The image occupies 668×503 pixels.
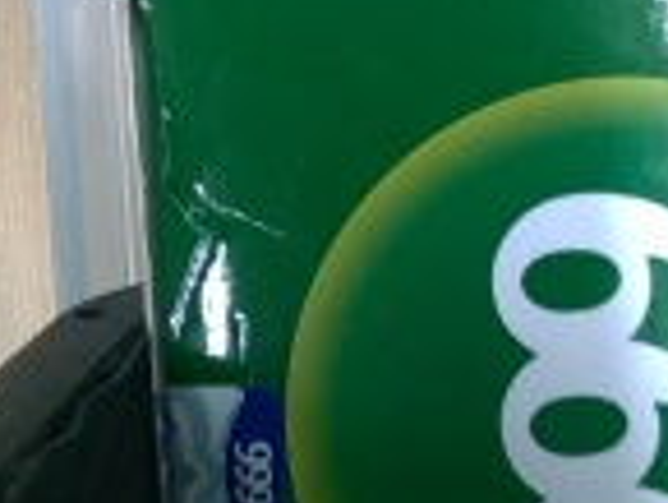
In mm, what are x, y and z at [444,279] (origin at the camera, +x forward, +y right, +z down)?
(75, 8, 2)

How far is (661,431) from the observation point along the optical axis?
7.3cm

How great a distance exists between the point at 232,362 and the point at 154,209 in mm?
13

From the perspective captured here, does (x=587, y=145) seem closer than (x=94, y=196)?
Yes

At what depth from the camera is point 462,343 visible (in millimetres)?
75

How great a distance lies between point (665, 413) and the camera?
7.2 centimetres

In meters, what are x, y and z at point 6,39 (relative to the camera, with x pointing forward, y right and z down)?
(0.210, -0.063, -0.041)

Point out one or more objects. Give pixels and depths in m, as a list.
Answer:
- green box (601,403): 0.073 m

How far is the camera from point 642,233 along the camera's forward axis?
0.235 feet

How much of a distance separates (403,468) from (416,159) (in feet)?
0.077

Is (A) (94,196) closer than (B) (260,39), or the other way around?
(B) (260,39)

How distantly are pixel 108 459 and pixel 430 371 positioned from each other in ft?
0.083

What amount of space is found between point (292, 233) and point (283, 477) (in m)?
0.019

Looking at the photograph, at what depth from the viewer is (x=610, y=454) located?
0.241 feet

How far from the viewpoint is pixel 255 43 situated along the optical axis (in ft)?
0.253

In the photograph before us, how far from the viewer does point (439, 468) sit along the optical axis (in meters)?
0.076

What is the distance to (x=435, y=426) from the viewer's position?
7.6 cm
